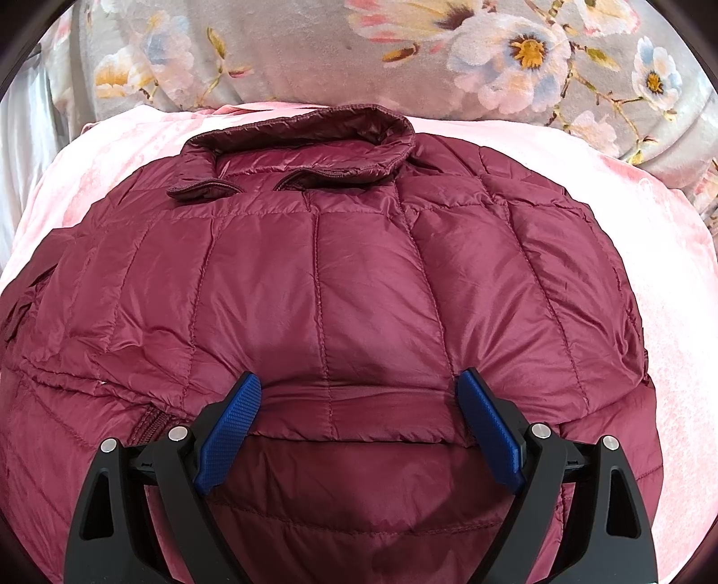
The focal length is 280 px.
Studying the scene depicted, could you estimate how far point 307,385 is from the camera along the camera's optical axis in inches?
4.34

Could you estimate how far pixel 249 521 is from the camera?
7.5 centimetres

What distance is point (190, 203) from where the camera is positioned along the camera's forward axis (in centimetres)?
19.8

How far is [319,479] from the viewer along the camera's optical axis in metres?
0.09

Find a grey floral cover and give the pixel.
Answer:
(404, 50)

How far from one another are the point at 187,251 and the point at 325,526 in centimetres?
17.0

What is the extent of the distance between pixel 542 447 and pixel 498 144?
35.6 centimetres

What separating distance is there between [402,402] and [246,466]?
68mm

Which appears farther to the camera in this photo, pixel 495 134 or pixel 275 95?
pixel 275 95

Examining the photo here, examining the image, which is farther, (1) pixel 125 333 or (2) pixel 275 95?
(2) pixel 275 95

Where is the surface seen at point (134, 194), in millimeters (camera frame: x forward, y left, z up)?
(209, 245, 115)

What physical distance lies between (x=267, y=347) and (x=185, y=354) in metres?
0.04

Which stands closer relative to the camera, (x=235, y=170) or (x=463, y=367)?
(x=463, y=367)

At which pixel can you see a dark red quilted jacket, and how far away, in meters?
[323,288], 0.134 meters

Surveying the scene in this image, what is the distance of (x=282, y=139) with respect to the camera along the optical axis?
234 mm

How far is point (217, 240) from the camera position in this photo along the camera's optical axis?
0.15m

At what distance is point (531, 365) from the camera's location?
107 millimetres

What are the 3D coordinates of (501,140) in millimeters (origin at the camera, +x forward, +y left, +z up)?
(300, -193, 221)

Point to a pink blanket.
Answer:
(664, 252)

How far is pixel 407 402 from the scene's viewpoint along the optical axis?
10.5cm
